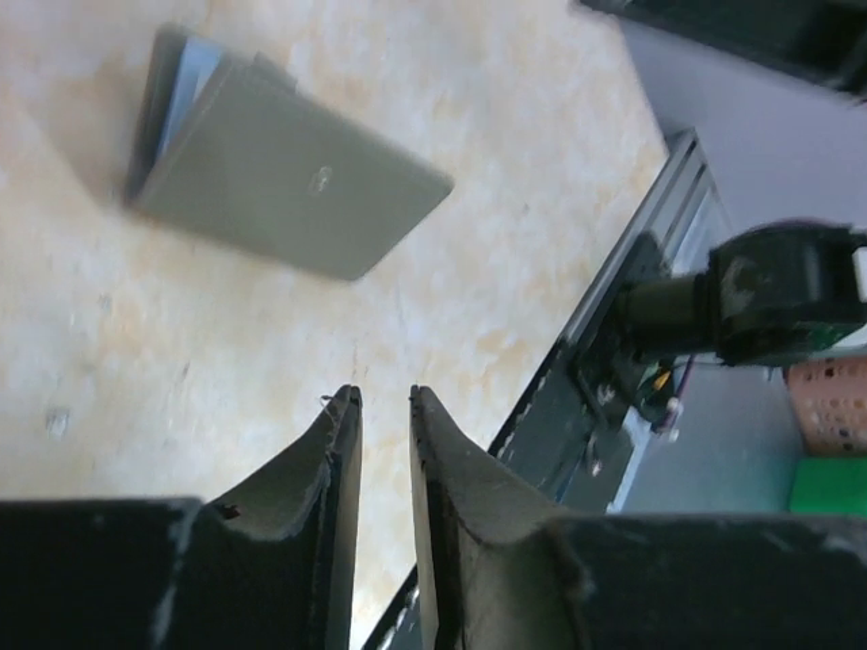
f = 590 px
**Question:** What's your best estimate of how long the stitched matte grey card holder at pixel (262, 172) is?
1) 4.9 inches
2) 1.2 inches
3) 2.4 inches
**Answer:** 1

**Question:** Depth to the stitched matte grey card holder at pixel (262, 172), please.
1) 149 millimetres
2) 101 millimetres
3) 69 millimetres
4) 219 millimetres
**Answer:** 4

